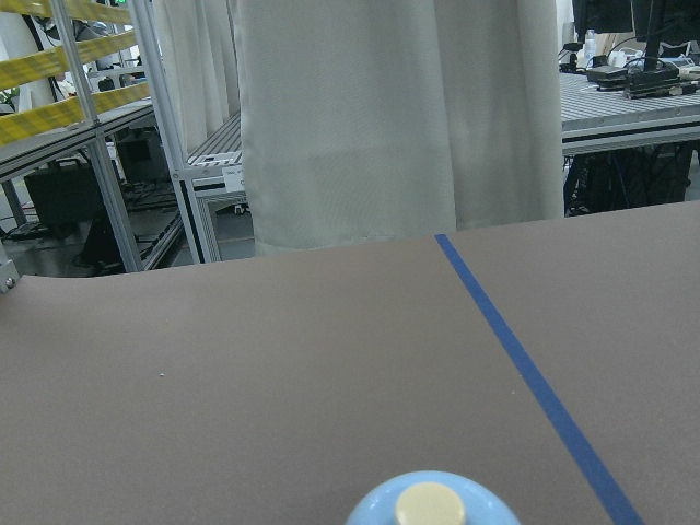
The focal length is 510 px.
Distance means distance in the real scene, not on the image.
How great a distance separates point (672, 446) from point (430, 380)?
0.114 metres

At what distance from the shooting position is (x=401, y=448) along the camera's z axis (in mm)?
235

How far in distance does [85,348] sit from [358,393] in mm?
208

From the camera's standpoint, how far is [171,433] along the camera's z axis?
0.872ft

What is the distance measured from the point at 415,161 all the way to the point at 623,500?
2.684 feet

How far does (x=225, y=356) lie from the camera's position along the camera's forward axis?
32.8 cm

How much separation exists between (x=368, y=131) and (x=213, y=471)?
2.657 feet

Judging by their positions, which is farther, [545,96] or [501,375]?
[545,96]

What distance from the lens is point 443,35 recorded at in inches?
35.03

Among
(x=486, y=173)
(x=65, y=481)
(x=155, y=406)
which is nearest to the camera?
(x=65, y=481)

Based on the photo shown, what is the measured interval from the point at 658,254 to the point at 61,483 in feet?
1.350

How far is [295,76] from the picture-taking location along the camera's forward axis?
0.930 metres

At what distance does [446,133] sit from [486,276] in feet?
1.992

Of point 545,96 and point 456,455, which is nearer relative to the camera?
point 456,455

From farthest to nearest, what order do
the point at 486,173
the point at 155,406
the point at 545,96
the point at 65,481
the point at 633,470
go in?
the point at 486,173 > the point at 545,96 > the point at 155,406 > the point at 65,481 > the point at 633,470

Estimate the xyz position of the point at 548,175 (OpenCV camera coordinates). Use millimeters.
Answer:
(371, -167, 949)

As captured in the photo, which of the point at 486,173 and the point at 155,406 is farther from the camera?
the point at 486,173

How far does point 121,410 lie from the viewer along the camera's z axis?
0.946 feet

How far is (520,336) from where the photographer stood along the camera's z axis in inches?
12.07

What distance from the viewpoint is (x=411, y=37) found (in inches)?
34.17

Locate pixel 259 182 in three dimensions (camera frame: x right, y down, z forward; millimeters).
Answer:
(-177, -162, 998)

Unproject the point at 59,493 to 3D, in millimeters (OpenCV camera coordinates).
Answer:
(-136, 107, 236)

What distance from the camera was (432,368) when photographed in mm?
289
